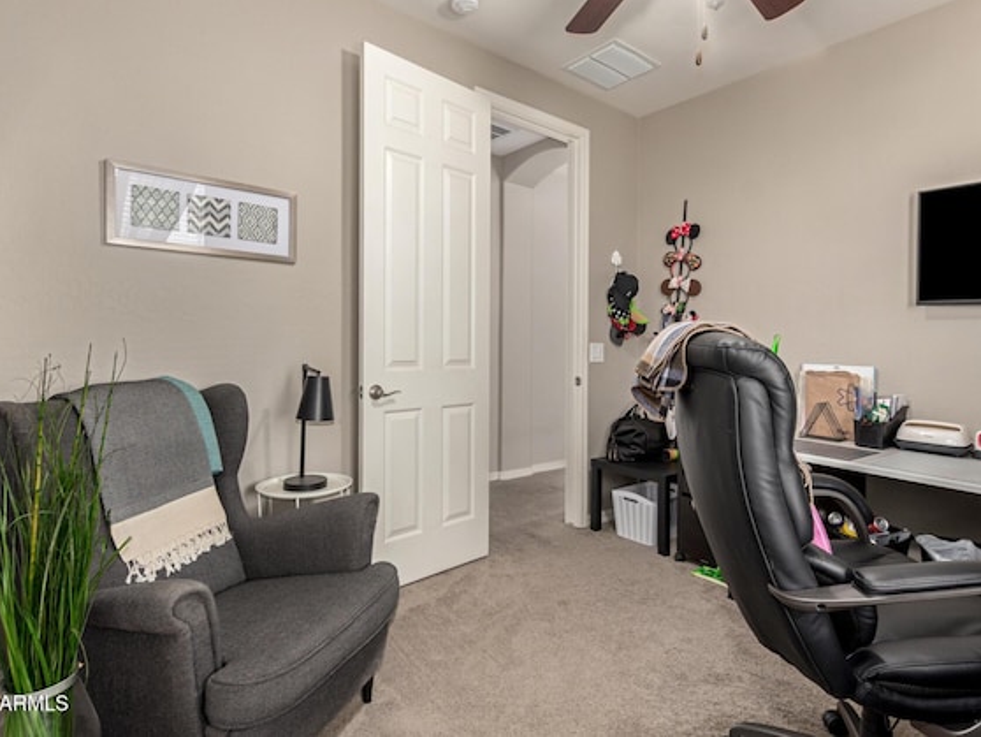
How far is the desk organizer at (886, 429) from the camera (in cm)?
253.3
